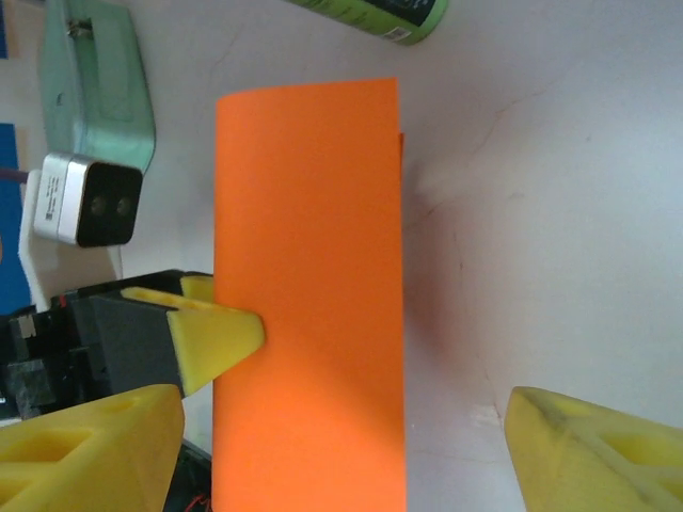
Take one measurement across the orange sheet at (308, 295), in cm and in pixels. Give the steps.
Real size ≈ 8.3 cm
Endpoints: (216, 295), (401, 295)
Size in pixels = 401 − 216 = 185 px
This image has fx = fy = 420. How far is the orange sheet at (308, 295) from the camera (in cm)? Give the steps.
Distance = focal length × real size / size in pixels = 420 × 8.3 / 185 = 18.8 cm
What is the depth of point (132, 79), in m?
0.547
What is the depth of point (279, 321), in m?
0.183
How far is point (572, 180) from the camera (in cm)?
17.5
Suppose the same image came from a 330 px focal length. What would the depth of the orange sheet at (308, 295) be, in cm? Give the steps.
Distance = focal length × real size / size in pixels = 330 × 8.3 / 185 = 14.8 cm
